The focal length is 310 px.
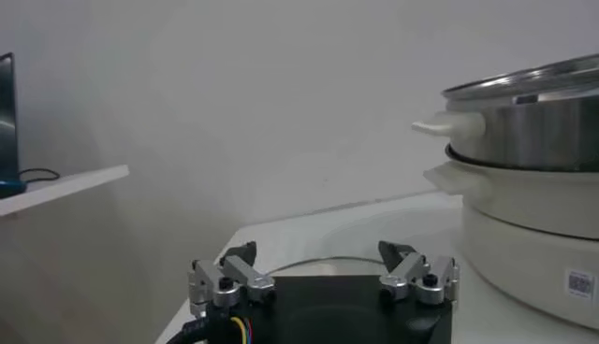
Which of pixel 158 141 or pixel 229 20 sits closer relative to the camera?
pixel 229 20

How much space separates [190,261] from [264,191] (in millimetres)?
274

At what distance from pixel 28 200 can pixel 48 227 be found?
20.57 inches

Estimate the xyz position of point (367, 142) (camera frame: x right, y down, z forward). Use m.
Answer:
(0.140, -0.070, 0.663)

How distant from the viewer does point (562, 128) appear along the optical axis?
22.6 centimetres

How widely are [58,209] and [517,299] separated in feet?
3.14

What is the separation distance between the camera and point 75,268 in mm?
814

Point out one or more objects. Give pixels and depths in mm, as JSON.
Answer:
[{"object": "steamer", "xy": [533, 121], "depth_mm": 240}]

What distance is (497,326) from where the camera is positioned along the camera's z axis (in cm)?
28.4

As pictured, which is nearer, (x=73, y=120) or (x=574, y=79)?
(x=574, y=79)

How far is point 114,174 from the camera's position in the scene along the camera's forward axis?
49.8 centimetres

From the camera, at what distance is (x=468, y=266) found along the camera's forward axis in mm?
381

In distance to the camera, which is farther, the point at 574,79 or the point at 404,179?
the point at 404,179

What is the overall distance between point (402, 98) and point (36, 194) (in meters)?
0.63

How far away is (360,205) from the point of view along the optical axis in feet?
2.27

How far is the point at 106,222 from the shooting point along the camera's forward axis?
76.9cm

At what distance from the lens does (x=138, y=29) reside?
64.4cm

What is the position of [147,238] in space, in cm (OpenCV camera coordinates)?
(-39.0, 16.1, 77.0)
